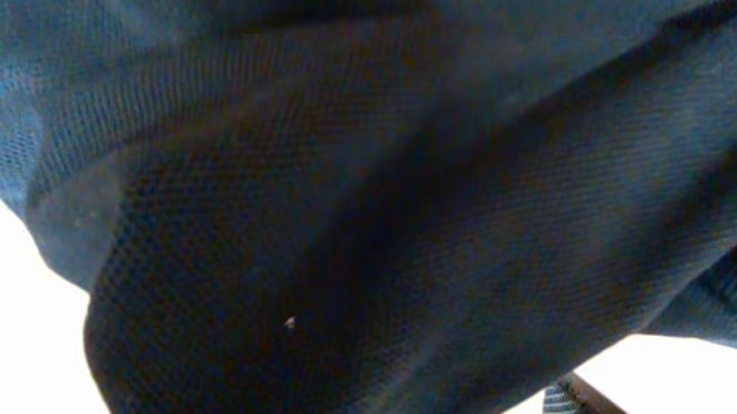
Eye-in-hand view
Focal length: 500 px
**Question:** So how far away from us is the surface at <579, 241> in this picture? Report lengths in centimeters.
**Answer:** 6.9 cm from the camera.

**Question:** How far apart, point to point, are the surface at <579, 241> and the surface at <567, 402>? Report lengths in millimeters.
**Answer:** ~30 mm

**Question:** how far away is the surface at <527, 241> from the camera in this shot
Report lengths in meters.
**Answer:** About 0.069 m.

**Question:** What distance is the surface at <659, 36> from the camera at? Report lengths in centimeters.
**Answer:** Estimated at 7.3 cm.

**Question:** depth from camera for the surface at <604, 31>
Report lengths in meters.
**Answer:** Close to 0.074 m.

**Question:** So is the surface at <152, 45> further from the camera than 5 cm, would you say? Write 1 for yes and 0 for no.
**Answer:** 1

